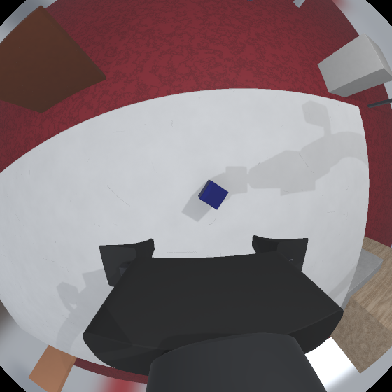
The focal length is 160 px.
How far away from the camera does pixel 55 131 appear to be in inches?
41.05

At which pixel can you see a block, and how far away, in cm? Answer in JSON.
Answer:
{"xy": [213, 194], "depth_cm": 21.9}

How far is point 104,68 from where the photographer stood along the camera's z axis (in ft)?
3.24

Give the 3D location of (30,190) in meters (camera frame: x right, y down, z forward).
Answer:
(-0.370, -0.012, 0.227)

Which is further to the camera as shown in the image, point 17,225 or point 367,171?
point 367,171

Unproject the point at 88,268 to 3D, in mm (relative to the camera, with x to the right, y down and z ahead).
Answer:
(-222, 150, 259)

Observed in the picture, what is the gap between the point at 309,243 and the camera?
27.6cm

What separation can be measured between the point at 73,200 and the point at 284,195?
15.08 inches

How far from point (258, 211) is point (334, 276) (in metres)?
0.36

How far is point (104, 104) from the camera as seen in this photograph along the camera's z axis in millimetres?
1052

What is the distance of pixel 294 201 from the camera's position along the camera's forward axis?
259 millimetres

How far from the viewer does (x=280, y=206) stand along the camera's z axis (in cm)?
25.9

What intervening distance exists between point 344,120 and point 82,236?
62.7 centimetres

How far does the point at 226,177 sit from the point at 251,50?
164.4 centimetres

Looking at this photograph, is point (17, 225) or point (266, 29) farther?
point (266, 29)

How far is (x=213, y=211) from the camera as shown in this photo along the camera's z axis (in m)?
0.25

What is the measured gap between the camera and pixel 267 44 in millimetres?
1013
